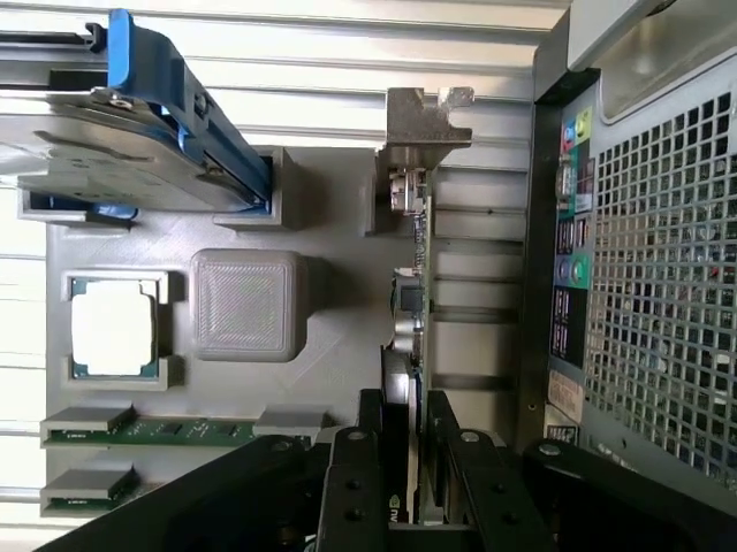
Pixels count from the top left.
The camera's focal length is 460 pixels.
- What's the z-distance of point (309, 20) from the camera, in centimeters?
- Point (309, 20) sits about 25.8 centimeters away.
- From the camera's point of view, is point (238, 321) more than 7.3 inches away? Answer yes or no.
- no
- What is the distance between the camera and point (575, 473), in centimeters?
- Maybe 9.3 centimeters.
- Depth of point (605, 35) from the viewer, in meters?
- The depth is 0.173 meters.
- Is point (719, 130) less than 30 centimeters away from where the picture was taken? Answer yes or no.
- yes
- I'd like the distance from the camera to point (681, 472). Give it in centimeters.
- 14.0 centimeters or so.
